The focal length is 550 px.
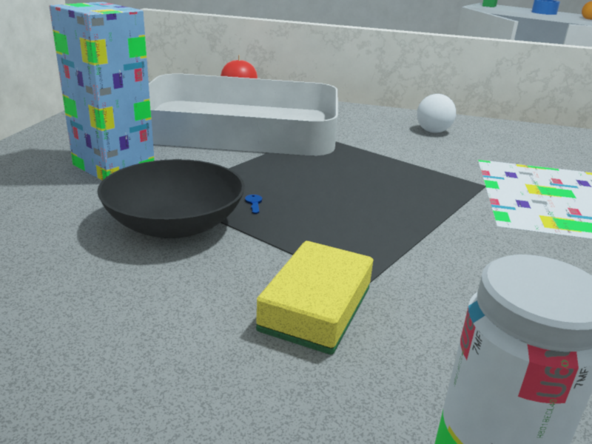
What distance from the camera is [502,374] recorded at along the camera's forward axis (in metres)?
0.235

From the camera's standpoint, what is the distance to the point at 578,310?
22.5cm

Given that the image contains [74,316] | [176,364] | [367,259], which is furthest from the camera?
[367,259]

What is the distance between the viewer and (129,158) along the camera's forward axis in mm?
669

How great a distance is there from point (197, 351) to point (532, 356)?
0.253 metres

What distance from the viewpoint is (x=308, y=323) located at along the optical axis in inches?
16.01

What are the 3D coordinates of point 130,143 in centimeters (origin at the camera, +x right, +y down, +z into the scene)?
(-20.0, -9.5, 66.3)

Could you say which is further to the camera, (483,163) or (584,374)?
(483,163)

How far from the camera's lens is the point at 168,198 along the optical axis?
2.008ft

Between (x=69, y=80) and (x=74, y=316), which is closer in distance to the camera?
(x=74, y=316)

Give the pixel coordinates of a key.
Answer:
[254, 202]

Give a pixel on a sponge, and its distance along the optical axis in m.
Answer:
(314, 297), 0.421 m

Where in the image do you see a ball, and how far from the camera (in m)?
[436, 113], 0.858 m

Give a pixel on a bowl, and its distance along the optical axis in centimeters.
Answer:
(171, 196), 61.4 centimeters

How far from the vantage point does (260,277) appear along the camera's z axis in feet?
1.640

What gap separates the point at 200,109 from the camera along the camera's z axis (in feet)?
3.053

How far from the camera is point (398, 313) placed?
462 mm

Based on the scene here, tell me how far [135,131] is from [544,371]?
556 millimetres

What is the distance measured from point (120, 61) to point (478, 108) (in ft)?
2.340

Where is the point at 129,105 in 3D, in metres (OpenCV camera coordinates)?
(-0.196, -0.137, 0.644)

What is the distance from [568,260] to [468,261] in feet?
0.351
